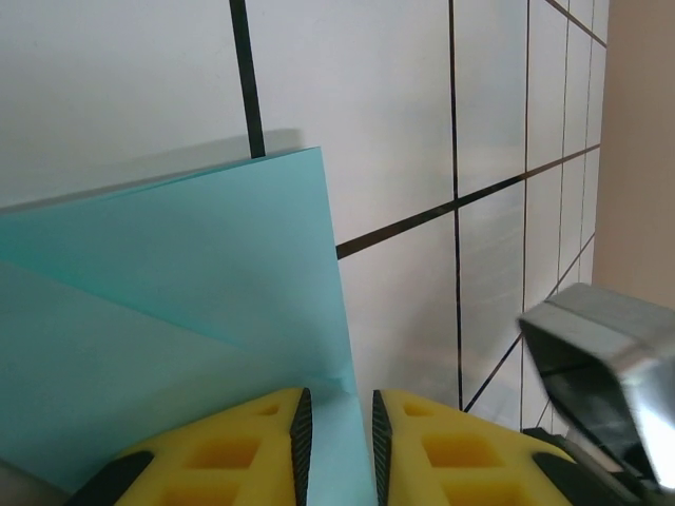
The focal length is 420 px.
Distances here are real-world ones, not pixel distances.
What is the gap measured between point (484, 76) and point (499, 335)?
13.4cm

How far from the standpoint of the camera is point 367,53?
0.114m

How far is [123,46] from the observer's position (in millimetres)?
65

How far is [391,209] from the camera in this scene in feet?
0.429

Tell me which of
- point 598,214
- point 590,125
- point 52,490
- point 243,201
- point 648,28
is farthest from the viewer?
point 598,214

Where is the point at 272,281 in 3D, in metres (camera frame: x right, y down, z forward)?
(-0.014, 0.006, 0.092)

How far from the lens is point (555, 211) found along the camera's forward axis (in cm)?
31.0

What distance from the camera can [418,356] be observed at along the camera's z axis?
0.154 meters

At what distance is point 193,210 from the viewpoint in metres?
0.075

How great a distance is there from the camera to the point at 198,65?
0.247 ft

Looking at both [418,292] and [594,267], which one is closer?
[418,292]

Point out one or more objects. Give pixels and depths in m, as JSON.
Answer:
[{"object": "grey metal block", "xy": [606, 359], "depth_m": 0.096}]

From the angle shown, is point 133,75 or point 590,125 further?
point 590,125

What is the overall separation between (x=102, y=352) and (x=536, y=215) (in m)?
0.265

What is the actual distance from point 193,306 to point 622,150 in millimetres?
572

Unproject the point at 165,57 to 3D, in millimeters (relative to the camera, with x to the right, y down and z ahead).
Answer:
(-29, -34, 70)

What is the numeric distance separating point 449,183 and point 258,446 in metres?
0.125

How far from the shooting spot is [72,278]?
6.1 cm
